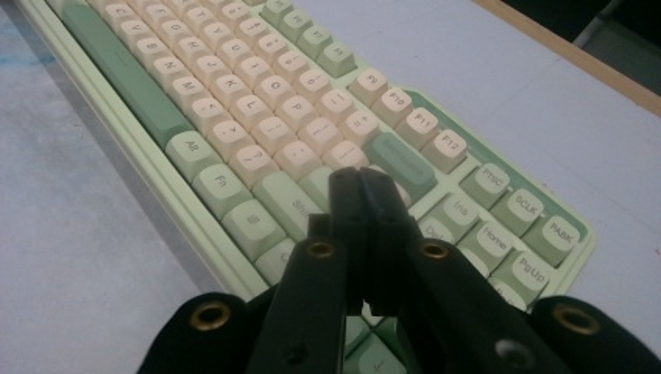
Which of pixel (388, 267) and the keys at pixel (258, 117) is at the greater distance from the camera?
the keys at pixel (258, 117)
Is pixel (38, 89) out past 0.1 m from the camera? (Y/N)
Y
